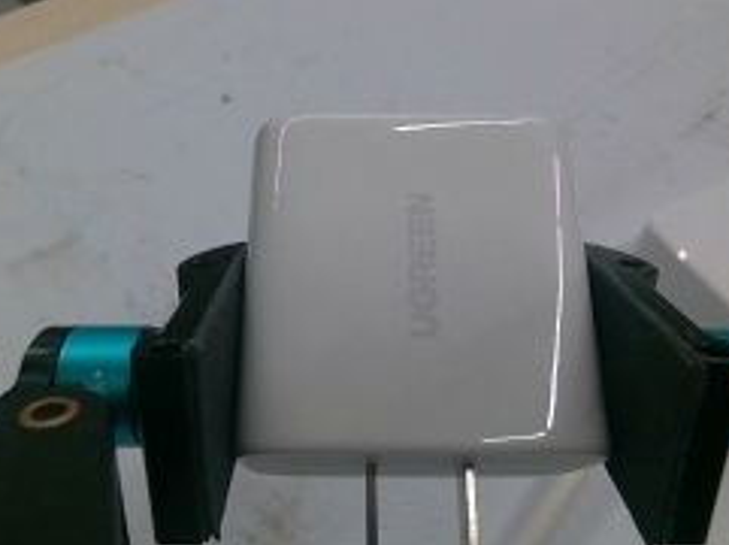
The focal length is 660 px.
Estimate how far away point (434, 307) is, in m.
0.093
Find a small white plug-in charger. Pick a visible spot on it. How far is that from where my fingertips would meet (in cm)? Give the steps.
Where the fingertips would meet: pixel (409, 299), depth: about 11.2 cm
Small white plug-in charger: pixel (418, 340), depth: about 9.1 cm
Ahead = object depth - fingertip depth = 9.1 - 11.2 = -2.1 cm
Right of the fingertips: about -0.1 cm
Down from the fingertips: about 0.5 cm
Total distance = sqrt(ahead^2 + right^2 + down^2) = sqrt((-2.1)^2 + (-0.1)^2 + 0.5^2) = 2.2 cm
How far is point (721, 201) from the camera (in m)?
0.222
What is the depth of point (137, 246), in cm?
24.7
